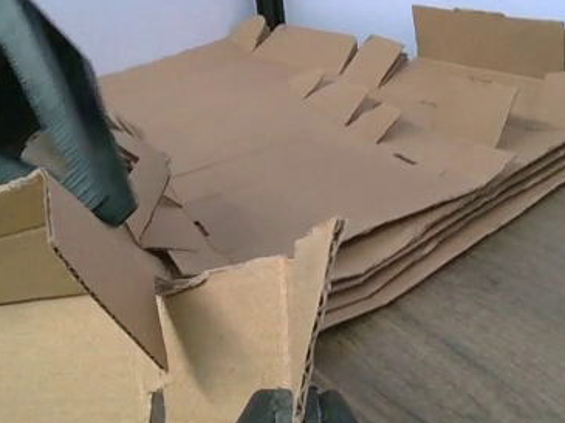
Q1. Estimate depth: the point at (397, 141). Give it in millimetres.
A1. 527 millimeters.

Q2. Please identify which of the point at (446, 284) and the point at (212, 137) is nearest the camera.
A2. The point at (446, 284).

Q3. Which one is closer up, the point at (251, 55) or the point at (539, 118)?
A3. The point at (539, 118).

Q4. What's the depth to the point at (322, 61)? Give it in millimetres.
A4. 722 millimeters.

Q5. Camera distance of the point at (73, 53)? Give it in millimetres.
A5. 257 millimeters.

